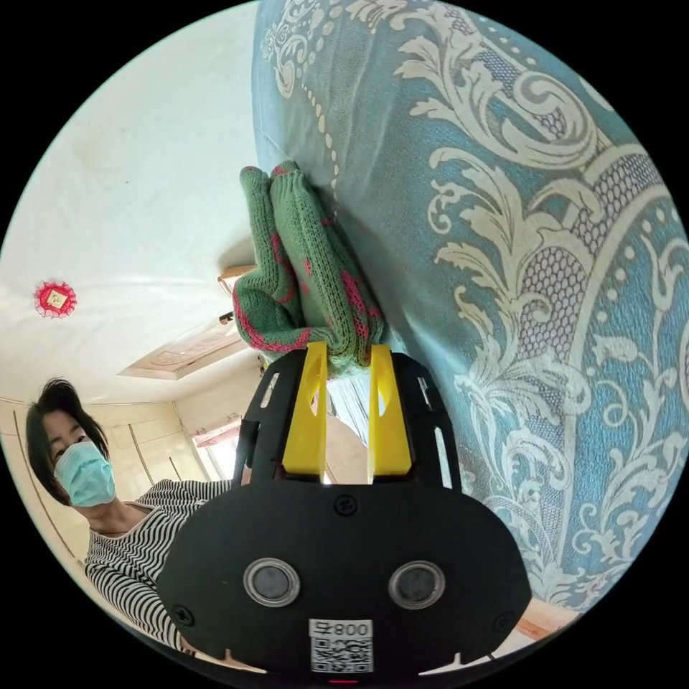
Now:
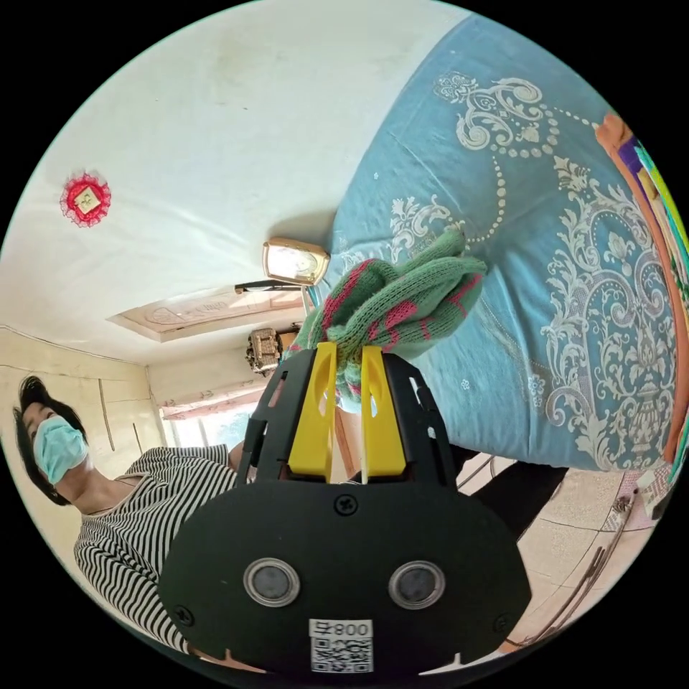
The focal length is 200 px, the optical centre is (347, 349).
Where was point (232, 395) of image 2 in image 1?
hidden
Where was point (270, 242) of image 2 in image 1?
[223, 275]
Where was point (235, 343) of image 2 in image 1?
[247, 364]
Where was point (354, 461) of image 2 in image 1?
hidden
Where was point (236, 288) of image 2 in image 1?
[221, 319]
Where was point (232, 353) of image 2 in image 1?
[248, 374]
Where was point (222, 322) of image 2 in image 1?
[226, 349]
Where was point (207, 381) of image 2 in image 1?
[231, 404]
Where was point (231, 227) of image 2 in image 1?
[181, 274]
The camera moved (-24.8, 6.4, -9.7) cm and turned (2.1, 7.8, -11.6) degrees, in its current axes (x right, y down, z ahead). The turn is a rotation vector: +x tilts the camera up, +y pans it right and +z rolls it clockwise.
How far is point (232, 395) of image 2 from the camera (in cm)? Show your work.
Match in image 1: hidden, so can't triangulate
Depth ≈ 278.4 cm
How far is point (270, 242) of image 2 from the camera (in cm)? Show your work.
Match in image 1: (223, 275)
Lens distortion: too large to triangulate
Depth ≈ 81.3 cm
